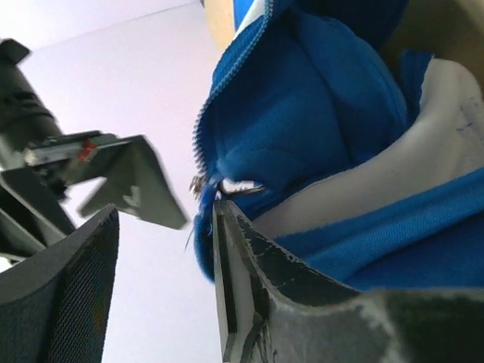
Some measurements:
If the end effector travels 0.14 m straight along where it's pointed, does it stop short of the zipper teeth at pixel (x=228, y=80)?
no
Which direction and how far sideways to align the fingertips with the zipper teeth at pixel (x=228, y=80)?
1.0 in to the right
